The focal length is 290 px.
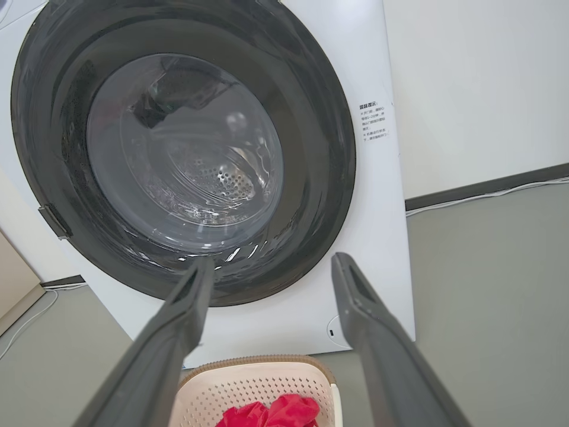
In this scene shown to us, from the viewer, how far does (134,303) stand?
581 millimetres

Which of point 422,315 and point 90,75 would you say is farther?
point 422,315

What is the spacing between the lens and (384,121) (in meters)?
0.41

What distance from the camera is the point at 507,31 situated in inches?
34.75

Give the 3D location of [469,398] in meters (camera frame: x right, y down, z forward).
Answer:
(0.312, 0.310, 0.470)

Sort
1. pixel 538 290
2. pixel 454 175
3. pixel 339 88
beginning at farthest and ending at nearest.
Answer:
pixel 454 175, pixel 538 290, pixel 339 88

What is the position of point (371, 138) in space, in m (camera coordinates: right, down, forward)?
(0.120, -0.102, 0.418)

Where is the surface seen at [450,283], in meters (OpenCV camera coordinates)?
(0.404, 0.170, 0.715)

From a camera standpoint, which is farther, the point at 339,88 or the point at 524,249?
the point at 524,249

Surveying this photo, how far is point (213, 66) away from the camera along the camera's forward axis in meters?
0.41

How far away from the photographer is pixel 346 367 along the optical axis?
580 millimetres

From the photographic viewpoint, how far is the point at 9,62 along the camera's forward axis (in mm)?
410

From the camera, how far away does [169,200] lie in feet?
1.75

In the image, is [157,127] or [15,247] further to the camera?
[15,247]

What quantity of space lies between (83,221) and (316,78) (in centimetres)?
45.5

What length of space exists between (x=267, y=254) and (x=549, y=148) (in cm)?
108.5

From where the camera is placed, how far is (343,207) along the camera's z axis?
17.29 inches

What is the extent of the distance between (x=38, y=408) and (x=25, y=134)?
81.8cm

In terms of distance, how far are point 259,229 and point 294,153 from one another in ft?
0.47

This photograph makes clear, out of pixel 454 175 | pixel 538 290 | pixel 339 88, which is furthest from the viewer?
pixel 454 175

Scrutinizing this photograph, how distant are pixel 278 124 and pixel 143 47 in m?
0.21

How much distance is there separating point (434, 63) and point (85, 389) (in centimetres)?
140.6

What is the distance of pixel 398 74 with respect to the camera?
93.1 cm
